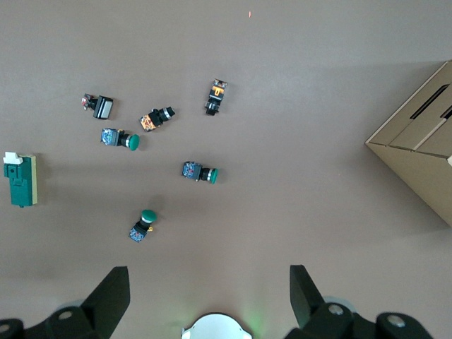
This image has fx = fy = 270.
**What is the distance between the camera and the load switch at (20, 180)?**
The load switch at (20, 180) sits about 63.0 centimeters away.

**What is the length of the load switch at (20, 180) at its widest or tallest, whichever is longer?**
Somewhere around 12.7 centimeters.

